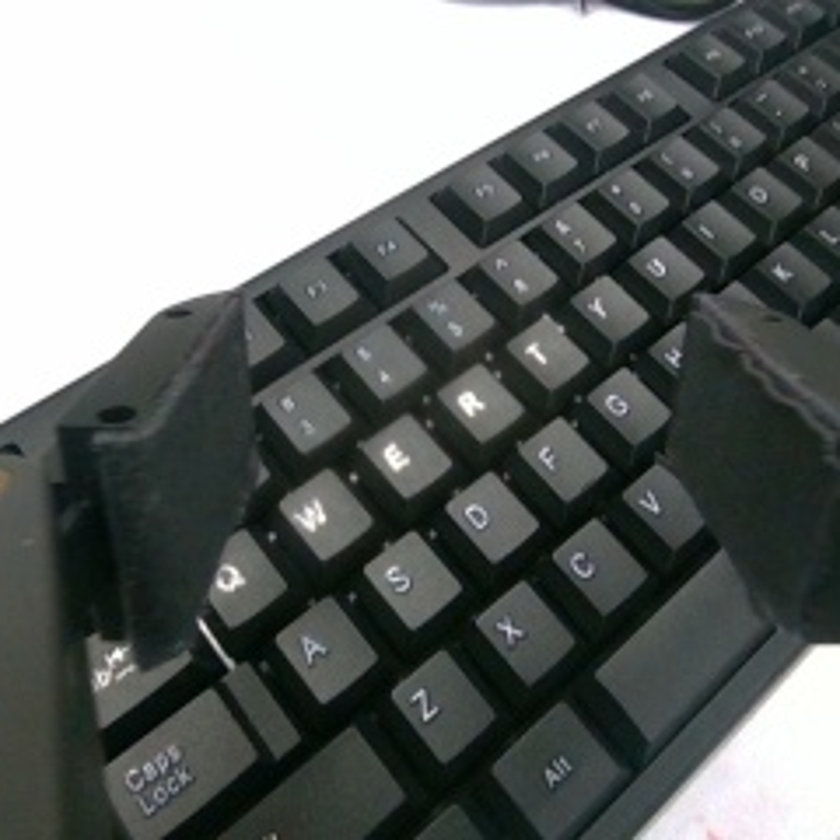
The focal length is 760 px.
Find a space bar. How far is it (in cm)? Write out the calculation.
Pixel: (705, 631)
Opposite edges: (644, 624), (712, 694)
Span in the image = √((712 − 644)² + (694 − 624)²) = 98 px
Physical span ≈ 1.6 cm
Depth = focal length × physical span / span in the image = 760 × 1.6 / 98 = 12.4 cm
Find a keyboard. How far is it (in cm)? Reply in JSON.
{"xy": [481, 656], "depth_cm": 13.1}
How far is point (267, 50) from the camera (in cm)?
22.8
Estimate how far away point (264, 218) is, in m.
0.20
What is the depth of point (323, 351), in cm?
15.6
